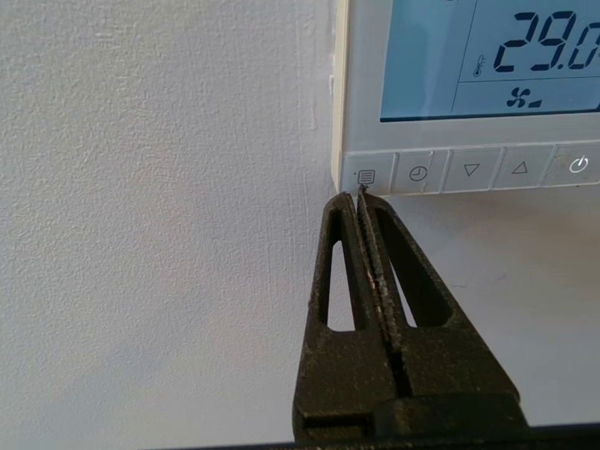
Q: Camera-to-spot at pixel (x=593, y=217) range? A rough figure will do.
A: 16 cm
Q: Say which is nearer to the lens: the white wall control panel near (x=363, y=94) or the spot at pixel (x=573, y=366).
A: The white wall control panel near (x=363, y=94)
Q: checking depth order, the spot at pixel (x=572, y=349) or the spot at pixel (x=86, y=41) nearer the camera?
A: The spot at pixel (x=86, y=41)
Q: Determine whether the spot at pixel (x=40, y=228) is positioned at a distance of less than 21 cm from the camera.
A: Yes
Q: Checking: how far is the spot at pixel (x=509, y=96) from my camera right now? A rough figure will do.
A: 11 cm
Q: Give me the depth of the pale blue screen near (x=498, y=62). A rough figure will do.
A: 10 cm
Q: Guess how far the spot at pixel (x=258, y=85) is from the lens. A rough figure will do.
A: 12 cm
